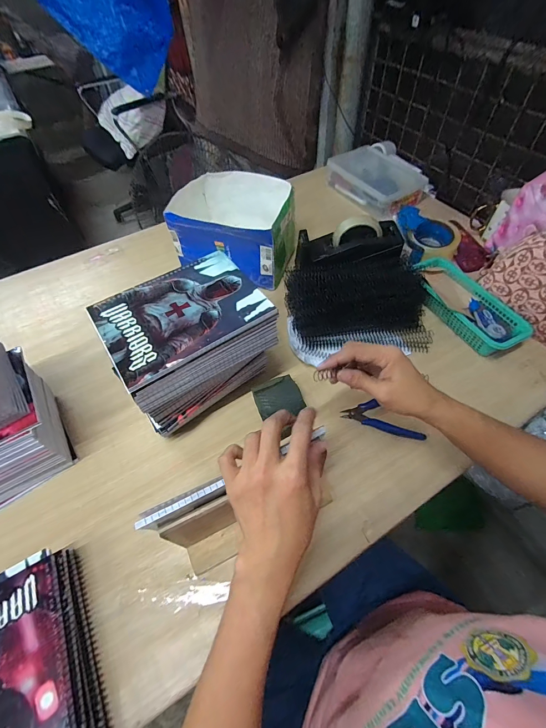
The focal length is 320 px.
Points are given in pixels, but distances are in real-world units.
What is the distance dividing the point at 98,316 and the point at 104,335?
0.118ft

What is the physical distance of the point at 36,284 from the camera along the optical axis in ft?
2.382

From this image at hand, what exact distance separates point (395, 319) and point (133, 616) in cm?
59.9

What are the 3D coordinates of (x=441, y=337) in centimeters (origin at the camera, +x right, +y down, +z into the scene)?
(30.9, -4.8, 57.9)

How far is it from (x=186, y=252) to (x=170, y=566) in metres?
0.565

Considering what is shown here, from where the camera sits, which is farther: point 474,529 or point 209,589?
point 474,529

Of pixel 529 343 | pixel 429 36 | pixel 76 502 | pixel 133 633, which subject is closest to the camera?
pixel 133 633

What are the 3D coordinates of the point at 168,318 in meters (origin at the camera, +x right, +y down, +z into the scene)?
(-0.130, -0.056, 0.395)

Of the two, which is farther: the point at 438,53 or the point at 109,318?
the point at 438,53

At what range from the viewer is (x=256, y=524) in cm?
26.8

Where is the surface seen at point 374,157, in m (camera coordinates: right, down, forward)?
(0.293, -0.595, 0.910)

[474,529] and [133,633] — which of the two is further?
[474,529]

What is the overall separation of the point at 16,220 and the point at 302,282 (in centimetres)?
208.6

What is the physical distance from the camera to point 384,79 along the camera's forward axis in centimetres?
88.5

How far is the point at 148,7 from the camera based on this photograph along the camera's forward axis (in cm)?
113.6

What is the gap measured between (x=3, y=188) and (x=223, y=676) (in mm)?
2413

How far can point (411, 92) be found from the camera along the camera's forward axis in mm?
830

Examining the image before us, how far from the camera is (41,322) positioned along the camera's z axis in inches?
25.91

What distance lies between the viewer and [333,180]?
89.7 cm

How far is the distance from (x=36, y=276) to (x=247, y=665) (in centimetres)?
85.2

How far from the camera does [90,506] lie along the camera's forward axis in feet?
1.464

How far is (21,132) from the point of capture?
1.656m

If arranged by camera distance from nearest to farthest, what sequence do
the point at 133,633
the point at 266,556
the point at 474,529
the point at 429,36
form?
the point at 266,556 < the point at 133,633 < the point at 429,36 < the point at 474,529
